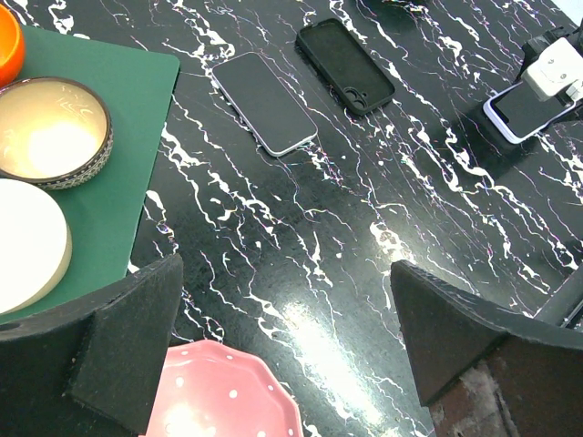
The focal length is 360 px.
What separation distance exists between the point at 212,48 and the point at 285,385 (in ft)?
1.361

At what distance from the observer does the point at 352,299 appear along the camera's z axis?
38.4 centimetres

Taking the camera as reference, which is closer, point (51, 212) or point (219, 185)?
point (51, 212)

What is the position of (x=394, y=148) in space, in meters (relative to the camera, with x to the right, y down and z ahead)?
(0.132, -0.095, 0.460)

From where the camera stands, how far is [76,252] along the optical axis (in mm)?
346

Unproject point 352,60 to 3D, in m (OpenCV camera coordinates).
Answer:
(0.084, -0.225, 0.492)

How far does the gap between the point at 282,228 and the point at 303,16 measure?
32.5 centimetres

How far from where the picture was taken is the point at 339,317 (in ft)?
1.231

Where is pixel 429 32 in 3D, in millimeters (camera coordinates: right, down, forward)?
(212, -294, 545)

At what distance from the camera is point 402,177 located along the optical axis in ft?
1.468

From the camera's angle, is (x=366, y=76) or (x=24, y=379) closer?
(x=24, y=379)

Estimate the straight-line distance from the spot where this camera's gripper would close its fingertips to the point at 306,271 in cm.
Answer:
23.9

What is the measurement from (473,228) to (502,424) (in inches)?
16.18

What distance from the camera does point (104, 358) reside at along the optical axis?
0.282ft

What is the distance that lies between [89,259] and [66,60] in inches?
9.71

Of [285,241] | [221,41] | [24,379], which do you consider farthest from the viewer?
[221,41]

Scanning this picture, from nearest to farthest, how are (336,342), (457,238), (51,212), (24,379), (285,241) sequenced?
(24,379), (51,212), (336,342), (285,241), (457,238)

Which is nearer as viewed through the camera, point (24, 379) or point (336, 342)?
point (24, 379)

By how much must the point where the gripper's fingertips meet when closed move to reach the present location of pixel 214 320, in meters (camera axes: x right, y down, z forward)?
(-0.076, 0.079, 0.202)

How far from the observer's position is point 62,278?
12.31 inches

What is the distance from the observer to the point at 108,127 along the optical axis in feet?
1.094

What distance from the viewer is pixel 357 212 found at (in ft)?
1.376

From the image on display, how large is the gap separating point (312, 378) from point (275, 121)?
29.1cm

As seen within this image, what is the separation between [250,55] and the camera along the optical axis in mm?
462

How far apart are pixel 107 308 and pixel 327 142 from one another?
0.387 metres

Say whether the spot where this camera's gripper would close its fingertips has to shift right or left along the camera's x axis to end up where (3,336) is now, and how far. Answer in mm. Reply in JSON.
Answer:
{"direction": "left", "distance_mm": 52}

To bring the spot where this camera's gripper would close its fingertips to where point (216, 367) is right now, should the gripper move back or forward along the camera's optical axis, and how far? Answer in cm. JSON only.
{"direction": "forward", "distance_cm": 17.7}
